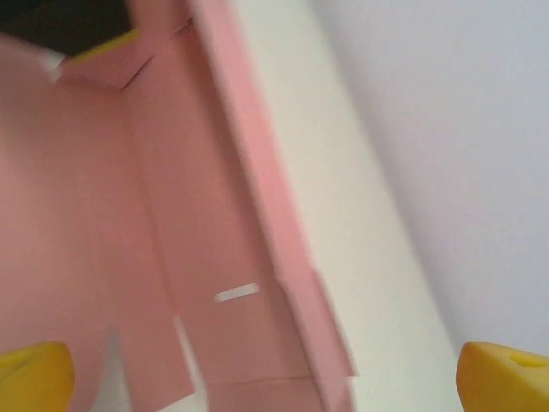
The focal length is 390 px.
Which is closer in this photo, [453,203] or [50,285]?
[50,285]

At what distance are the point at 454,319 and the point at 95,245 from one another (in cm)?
57.8

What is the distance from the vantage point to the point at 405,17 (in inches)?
20.78

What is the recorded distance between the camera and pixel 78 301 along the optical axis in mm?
205

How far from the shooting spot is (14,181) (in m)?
0.195

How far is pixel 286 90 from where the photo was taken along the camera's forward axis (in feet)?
1.405

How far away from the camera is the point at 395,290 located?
0.486m

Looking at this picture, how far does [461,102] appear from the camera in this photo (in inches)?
20.46

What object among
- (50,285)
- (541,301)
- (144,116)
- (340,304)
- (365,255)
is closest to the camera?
(50,285)

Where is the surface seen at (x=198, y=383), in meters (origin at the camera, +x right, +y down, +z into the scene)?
(-0.050, 0.116, 0.247)

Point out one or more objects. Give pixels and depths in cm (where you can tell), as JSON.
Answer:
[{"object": "flat sheet", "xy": [67, 222], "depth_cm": 21.1}, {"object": "raised side wall", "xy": [264, 203]}]

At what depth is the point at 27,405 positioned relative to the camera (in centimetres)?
7.5

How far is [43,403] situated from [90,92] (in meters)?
0.201

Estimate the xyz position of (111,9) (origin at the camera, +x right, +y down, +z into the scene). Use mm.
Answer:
(-69, -83, 160)

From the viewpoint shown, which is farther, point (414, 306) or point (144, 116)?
point (414, 306)

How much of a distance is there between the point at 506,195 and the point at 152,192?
48.0cm

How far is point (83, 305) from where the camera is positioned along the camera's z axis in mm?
206

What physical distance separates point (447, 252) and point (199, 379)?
0.472 m
